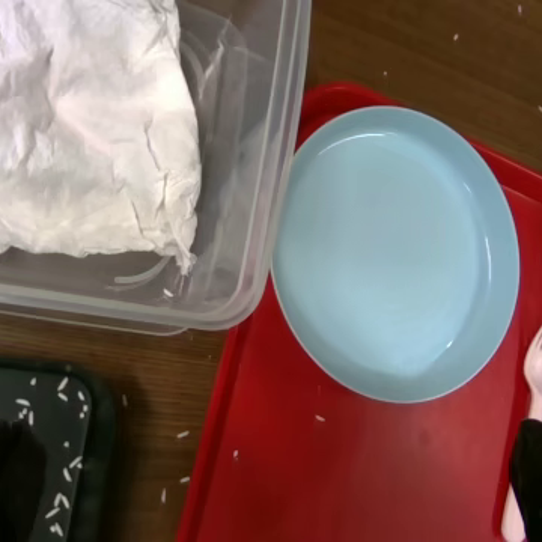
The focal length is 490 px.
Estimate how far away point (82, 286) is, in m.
0.248
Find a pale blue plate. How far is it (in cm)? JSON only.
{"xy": [395, 253], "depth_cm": 32.1}
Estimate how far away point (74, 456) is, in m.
0.243
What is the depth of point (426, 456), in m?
0.318
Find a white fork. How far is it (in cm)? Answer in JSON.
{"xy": [539, 356], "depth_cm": 35.3}
